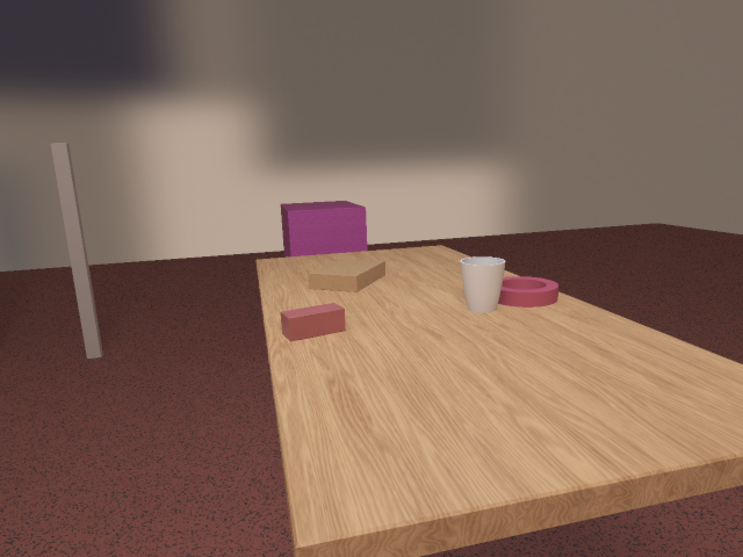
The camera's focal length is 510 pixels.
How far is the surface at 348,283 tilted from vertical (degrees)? ~0°
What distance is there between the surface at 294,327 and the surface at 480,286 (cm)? ~28.4 cm
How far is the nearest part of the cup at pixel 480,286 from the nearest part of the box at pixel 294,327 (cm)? ~19.7 cm
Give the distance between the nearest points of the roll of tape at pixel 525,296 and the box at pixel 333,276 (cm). ~23.0 cm
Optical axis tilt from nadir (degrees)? ~77°
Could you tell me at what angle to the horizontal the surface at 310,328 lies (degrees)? ~90°
